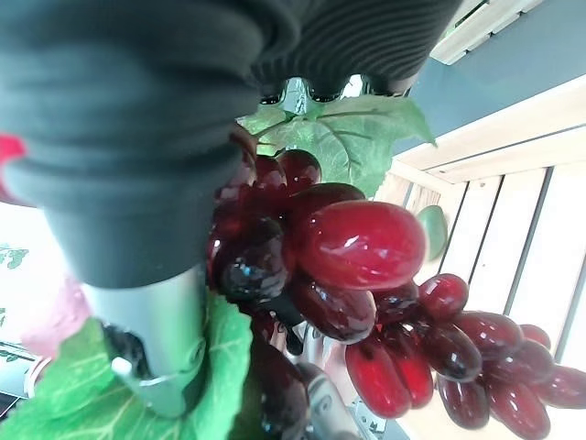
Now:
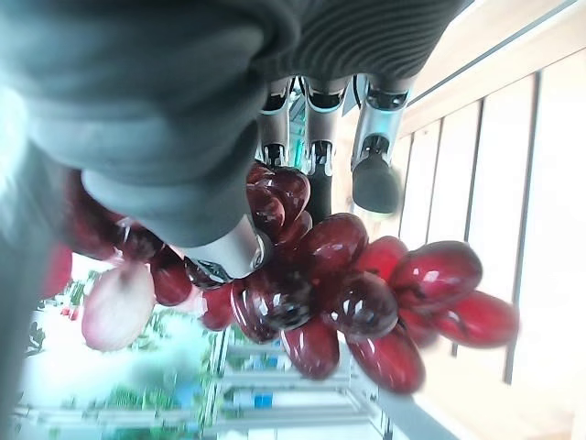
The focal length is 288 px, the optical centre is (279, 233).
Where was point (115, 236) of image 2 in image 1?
hidden
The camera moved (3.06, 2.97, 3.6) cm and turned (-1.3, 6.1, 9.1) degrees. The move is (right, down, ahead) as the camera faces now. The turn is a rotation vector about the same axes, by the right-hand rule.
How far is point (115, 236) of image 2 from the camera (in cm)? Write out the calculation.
Match in image 1: hidden, so can't triangulate
Depth ≈ 11.3 cm
